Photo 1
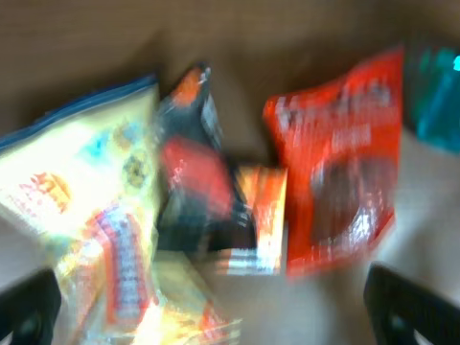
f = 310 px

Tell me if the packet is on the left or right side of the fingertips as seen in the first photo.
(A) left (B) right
(B) right

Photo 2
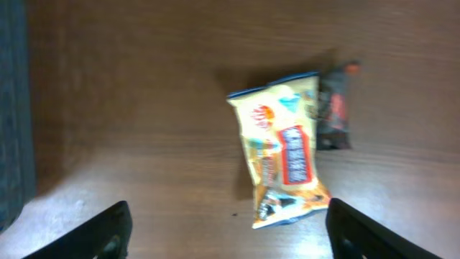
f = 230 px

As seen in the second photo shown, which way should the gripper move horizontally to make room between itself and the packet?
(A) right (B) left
(B) left

